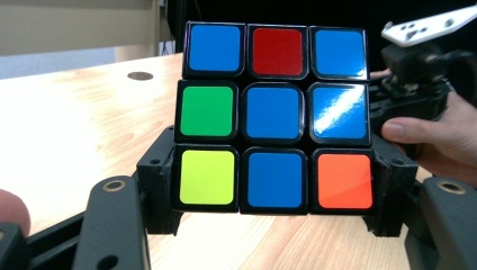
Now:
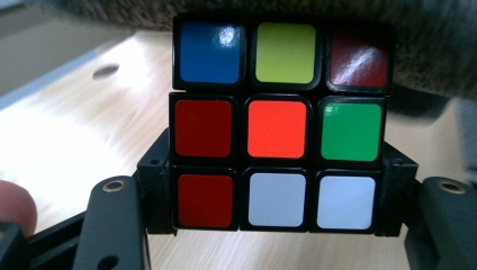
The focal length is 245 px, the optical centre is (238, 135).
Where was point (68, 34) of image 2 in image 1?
[99, 25]
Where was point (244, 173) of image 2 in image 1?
moved
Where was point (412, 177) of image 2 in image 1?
on the gripper
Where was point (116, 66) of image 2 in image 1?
[150, 76]
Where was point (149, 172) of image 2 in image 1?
on the gripper
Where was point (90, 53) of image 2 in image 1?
[111, 48]
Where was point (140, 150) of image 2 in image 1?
hidden
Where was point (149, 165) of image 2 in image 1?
on the gripper
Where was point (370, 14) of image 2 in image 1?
moved
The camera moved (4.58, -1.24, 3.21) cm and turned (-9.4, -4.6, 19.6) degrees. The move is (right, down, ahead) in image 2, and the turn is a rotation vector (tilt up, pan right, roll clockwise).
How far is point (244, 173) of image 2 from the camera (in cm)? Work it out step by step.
Same point in image 1: it moved, so can't triangulate
Estimated depth ≈ 7.4 cm
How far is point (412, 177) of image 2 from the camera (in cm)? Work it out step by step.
Same point in image 1: it moves with the camera, so can't triangulate
Estimated depth ≈ 7.3 cm
